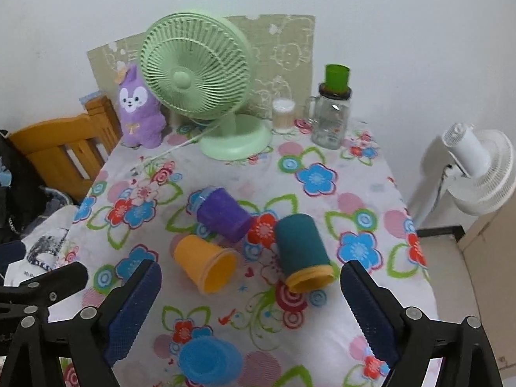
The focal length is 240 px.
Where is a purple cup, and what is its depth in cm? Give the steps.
Location: (218, 210)
Opposite edges: (210, 230), (234, 199)
Span in the image = sqrt((234 - 210)^2 + (230 - 199)^2) = 39 px
True span: about 6.1 cm
Distance = focal length * true span / span in the image = 240 * 6.1 / 39 = 37.5 cm
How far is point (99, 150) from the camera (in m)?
0.72
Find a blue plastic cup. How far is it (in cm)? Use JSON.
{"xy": [212, 362], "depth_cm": 20.4}
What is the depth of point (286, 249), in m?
0.33
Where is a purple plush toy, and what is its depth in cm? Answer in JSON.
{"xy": [142, 122], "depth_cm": 53.6}
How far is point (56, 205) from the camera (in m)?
0.80
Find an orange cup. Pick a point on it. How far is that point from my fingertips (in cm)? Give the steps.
Where the fingertips would meet: pixel (252, 262), depth: about 12.9 cm
Orange cup: pixel (209, 265), depth: about 28.6 cm
Forward = object depth - fingertip depth = 28.6 - 12.9 = 15.7 cm
Right of the fingertips: about -5.1 cm
Down from the fingertips: about 4.8 cm
Total distance = sqrt(forward^2 + right^2 + down^2) = sqrt(15.7^2 + (-5.1)^2 + 4.8^2) = 17.2 cm
